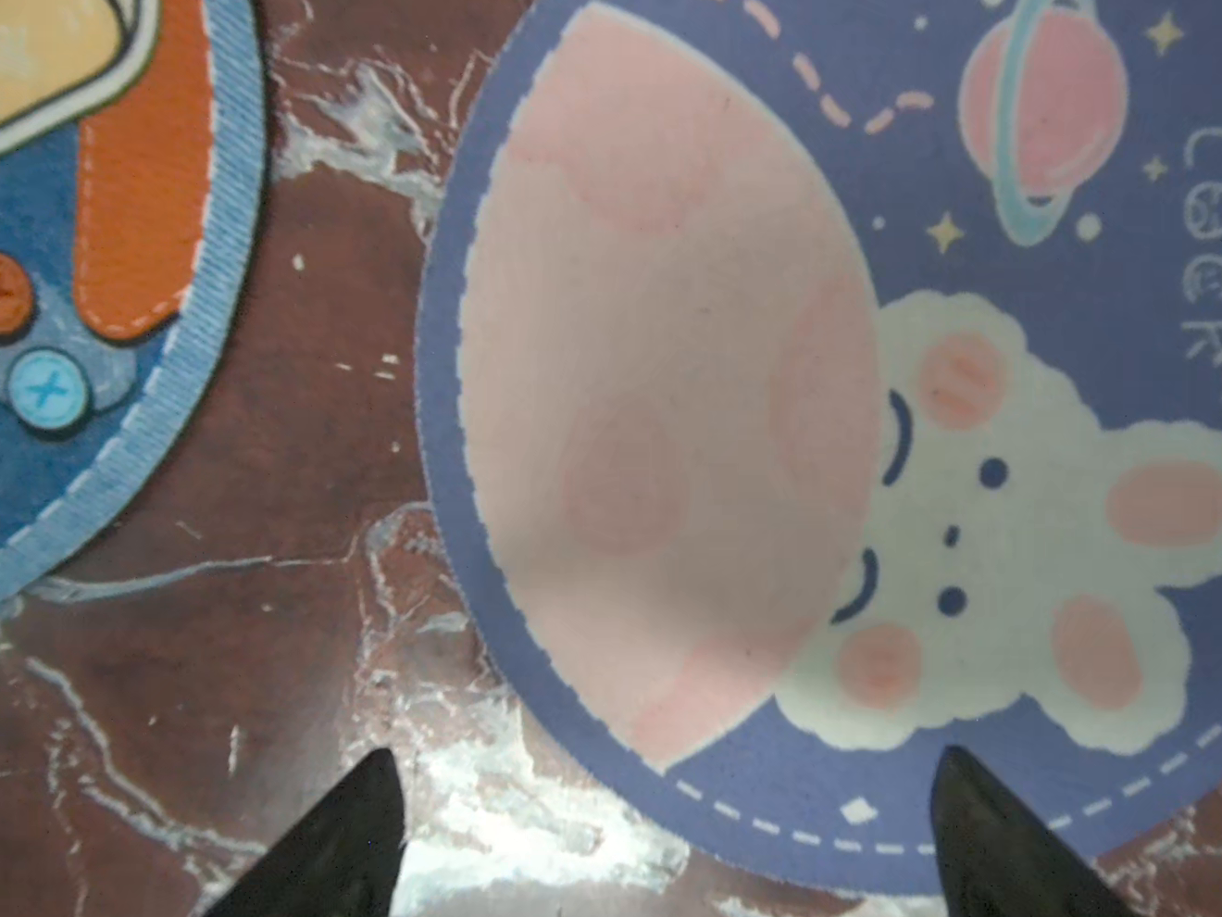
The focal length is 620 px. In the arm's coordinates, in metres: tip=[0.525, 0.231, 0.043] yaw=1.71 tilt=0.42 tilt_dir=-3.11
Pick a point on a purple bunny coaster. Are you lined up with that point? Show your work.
Purple bunny coaster: pixel (944, 360)
Going straight down, the gripper lands at: (661, 714)
Error right in the image ≈ 0.048 m
Error up in the image ≈ 0.060 m
Image right, in the arm's axes = (cos(yaw), sin(yaw)) = (cos(1.71), sin(1.71)) = (-0.139, 0.990)
Image up, in the arm's axes = (-sin(yaw), cos(yaw)) = (-0.990, -0.139)
Move = error right · image right + error up · image up = 0.048 · (-0.139, 0.990) + 0.060 · (-0.990, -0.139) = (-0.066, 0.039) m
Target = tip + move = (0.525, 0.231) + (-0.066, 0.039) = (0.459, 0.270) m
Distance to move = √((-0.066)² + 0.039²) = 0.077 m
Lined up (within 0.02 m)? 0.077 ≥ 0.02, so no
